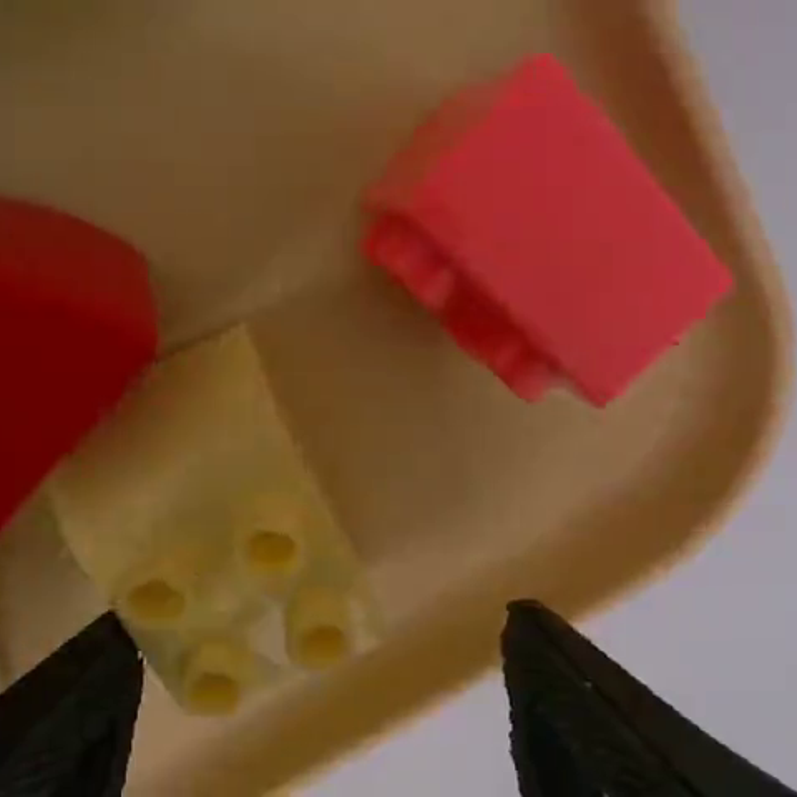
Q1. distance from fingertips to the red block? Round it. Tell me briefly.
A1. Roughly 0.06 m.

